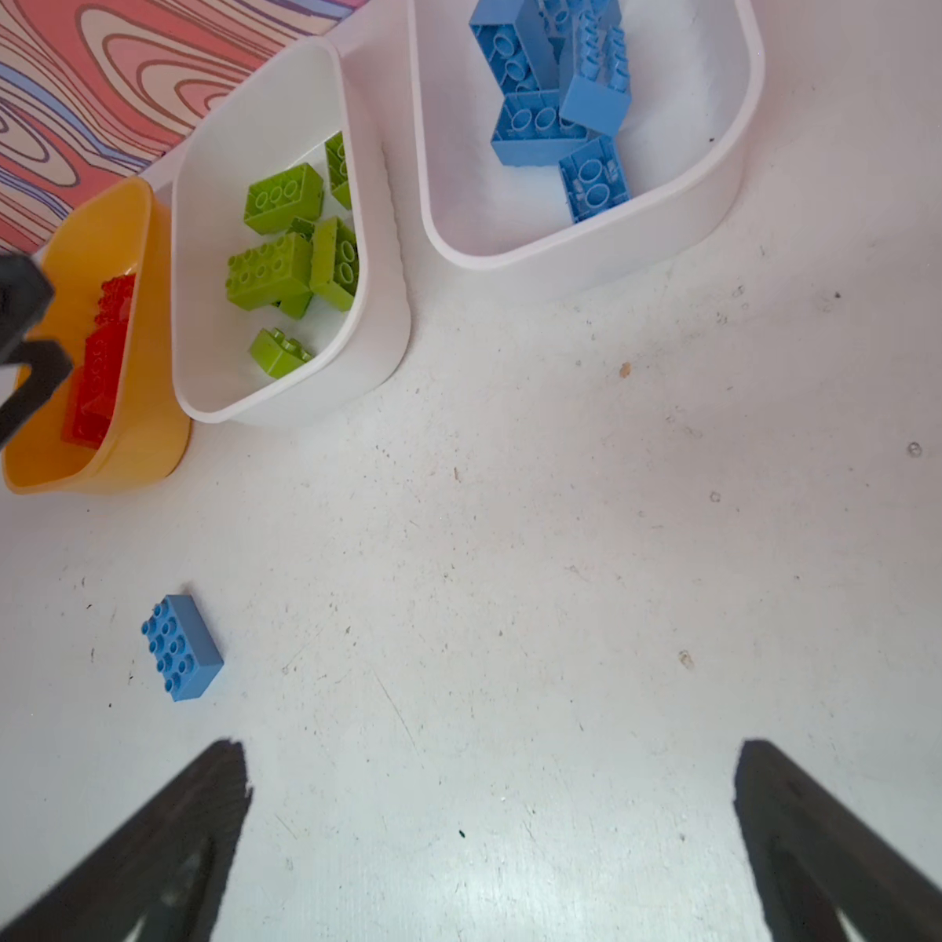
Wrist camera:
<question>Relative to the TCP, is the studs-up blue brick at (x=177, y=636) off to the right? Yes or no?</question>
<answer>No</answer>
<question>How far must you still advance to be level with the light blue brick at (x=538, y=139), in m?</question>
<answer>The light blue brick at (x=538, y=139): 0.290 metres.</answer>
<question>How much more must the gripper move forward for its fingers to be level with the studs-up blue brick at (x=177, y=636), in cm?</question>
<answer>Roughly 21.8 centimetres.</answer>
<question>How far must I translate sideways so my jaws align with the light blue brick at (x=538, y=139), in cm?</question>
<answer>Close to 3.4 centimetres right.</answer>
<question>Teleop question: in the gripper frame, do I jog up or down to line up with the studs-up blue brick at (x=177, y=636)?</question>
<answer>It's down.</answer>
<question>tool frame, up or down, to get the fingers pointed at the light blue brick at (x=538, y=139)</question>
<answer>Move up.</answer>
